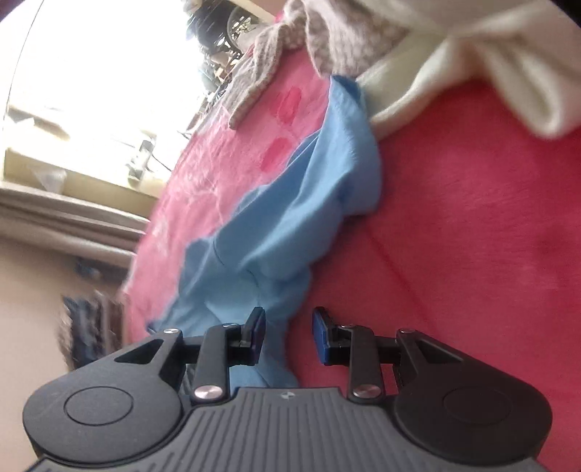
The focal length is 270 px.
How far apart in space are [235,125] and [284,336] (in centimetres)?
30.4

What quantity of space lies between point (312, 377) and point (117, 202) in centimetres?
208.6

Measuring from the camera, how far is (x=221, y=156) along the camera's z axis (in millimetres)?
362

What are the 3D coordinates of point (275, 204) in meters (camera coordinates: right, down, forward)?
(-0.010, -0.029, 0.178)

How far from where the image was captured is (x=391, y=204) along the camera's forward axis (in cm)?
13.6

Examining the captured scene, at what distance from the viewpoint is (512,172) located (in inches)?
3.44

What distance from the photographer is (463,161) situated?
4.26 inches

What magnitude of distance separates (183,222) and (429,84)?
1.299 ft

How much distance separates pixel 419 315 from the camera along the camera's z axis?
111mm

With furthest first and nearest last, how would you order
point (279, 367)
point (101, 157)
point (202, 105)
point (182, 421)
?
point (202, 105) > point (101, 157) > point (279, 367) > point (182, 421)

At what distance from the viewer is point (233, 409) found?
50mm

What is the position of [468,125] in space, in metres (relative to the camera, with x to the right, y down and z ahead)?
(0.092, -0.064, 0.107)

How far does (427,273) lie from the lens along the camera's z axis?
0.114m

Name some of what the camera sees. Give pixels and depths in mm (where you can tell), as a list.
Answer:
- bedspread [472, 217]: 101 mm
- checked garment [290, 32]: 261 mm
- cream cloth [490, 54]

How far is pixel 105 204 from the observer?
164.4cm

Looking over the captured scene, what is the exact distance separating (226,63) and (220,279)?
204.7 centimetres

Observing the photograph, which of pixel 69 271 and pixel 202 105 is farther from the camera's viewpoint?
pixel 202 105

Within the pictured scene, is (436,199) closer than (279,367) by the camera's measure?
Yes
